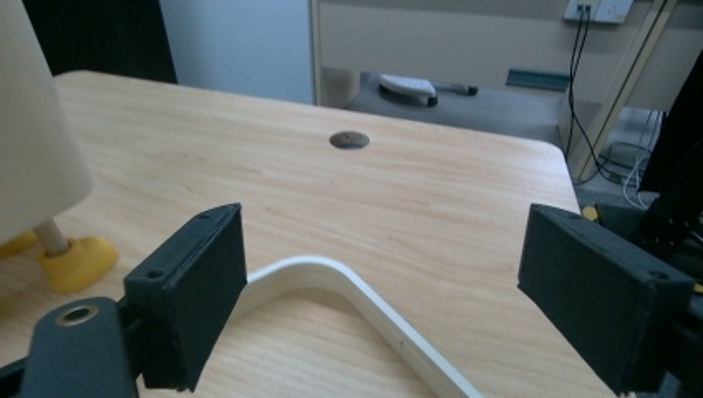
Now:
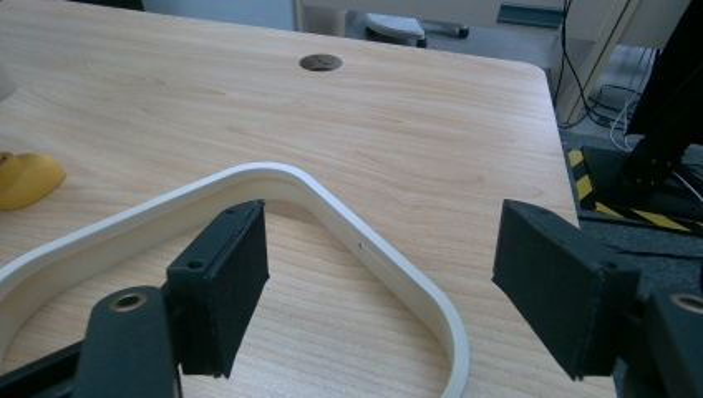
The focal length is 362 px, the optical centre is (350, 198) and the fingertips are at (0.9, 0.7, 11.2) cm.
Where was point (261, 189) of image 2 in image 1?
[302, 279]
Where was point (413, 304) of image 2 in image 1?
out of view
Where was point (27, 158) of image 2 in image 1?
[87, 242]
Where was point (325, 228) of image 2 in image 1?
[365, 320]
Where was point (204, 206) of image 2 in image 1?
[255, 298]
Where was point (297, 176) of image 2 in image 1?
[336, 269]
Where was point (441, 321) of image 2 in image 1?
out of view
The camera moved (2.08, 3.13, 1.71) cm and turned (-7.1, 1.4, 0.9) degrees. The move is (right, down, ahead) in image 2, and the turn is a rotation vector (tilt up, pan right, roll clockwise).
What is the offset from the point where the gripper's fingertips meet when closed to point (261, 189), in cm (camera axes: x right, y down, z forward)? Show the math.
Same point in image 1: (302, 279)
Lens distortion: small
With the camera's turn undone = (302, 279) rotated by (7.1, -1.4, -0.9) degrees = (295, 234)
Parallax in y = 234 - 189 = 45 px
Pixels from centre = 234 - 198 = 36 px
Depth = (focal length * move down - pixels from centre * move ahead) / parallax = (362 * 3.13 - 36 * 1.71) / 45 = (1133.06 - 61.56) / 45 = 1071.5 / 45 = 23.8 cm
Right of the camera = (x - centre x) * depth / focal length = (261 - 350) * 23.8 / 362 = -5.9 cm
Down from the camera = (y - centre y) * depth / focal length = (189 - 198) * 23.8 / 362 = -0.6 cm
From the fingertips = (right, down, depth) - fingertips = (-5.9, -0.6, 23.8) - (0.9, 0.7, 11.2) = (-6.8, -1.3, 12.6) cm
Would closing now pinch that exact spot? no
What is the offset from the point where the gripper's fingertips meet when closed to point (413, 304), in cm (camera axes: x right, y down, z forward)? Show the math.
Same point in image 1: out of view, so can't triangulate
Depth by eye ≈ 18.1 cm
Right of the camera = (x - centre x) * depth / focal length = (413 - 350) * 18.1 / 362 = 3.2 cm
Down from the camera = (y - centre y) * depth / focal length = (304 - 198) * 18.1 / 362 = 5.3 cm
From the fingertips = (right, down, depth) - fingertips = (3.2, 5.3, 18.1) - (0.9, 0.7, 11.2) = (2.3, 4.6, 6.9) cm
Would closing now pinch that exact spot? no
